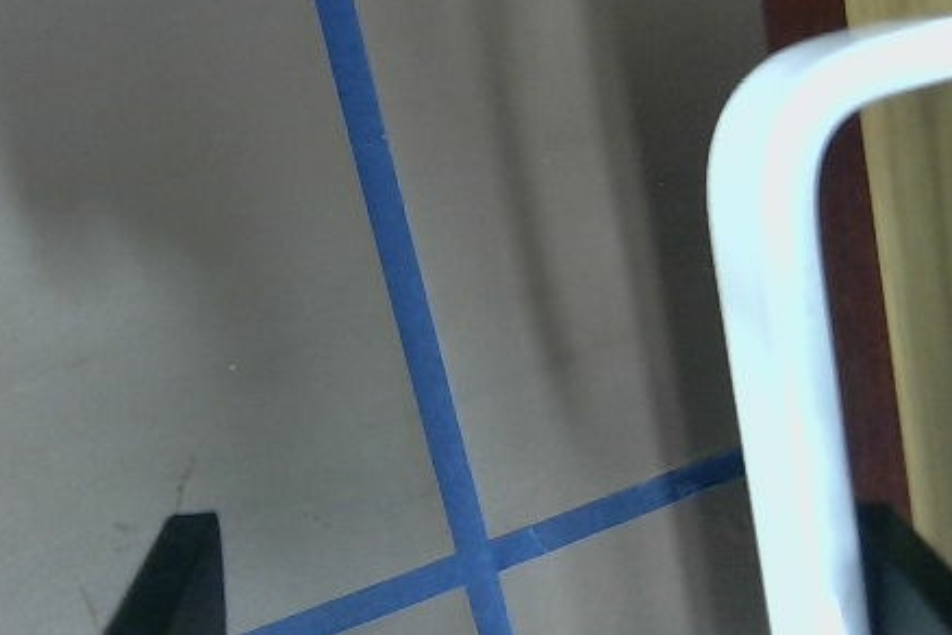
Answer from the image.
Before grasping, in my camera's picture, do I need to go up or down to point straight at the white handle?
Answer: Up.
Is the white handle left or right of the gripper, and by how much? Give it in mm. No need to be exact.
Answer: Right by 32 millimetres.
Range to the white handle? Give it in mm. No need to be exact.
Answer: Approximately 133 millimetres.
